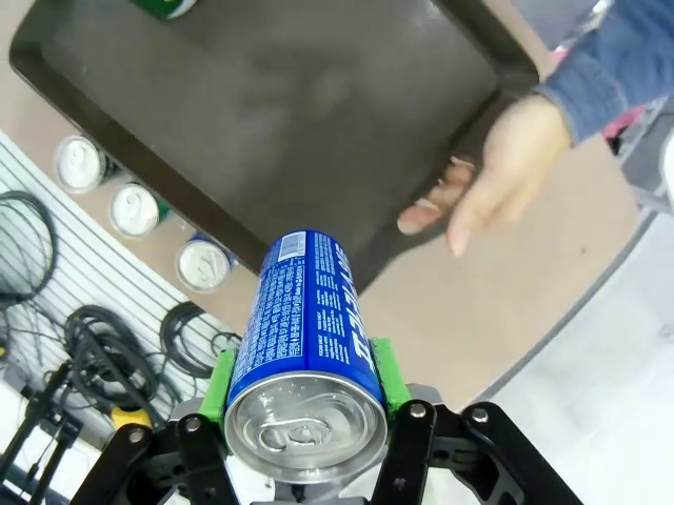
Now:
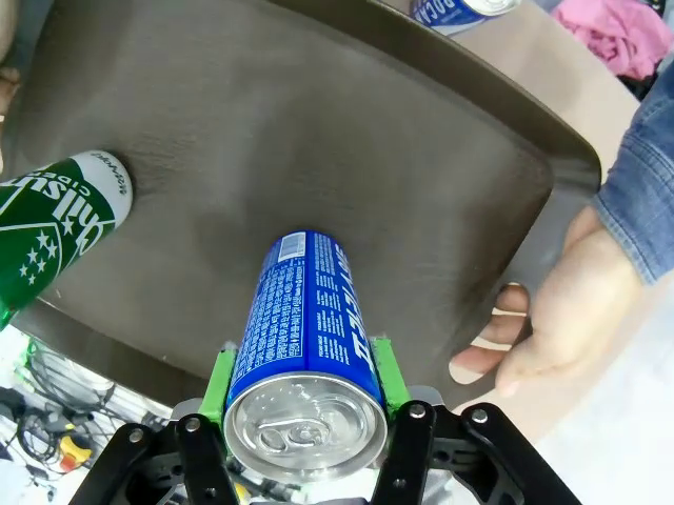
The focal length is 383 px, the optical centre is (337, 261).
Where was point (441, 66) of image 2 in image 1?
out of view
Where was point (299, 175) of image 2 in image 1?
[334, 28]
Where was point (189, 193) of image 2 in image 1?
[250, 17]
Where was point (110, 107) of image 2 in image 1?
out of view
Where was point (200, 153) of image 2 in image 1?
out of view
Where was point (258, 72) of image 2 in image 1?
out of view
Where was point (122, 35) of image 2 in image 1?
out of view
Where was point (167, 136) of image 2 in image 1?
out of view
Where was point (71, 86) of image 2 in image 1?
out of view
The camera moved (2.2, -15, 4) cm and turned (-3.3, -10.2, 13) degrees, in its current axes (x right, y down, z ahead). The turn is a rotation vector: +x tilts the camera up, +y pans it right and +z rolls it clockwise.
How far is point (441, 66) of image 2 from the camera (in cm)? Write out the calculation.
Same point in image 1: out of view, so can't triangulate
Depth by eye ≈ 17.9 cm
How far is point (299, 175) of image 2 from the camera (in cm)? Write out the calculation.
Same point in image 1: (334, 28)
Lens distortion: too large to triangulate
Depth by eye ≈ 21.2 cm
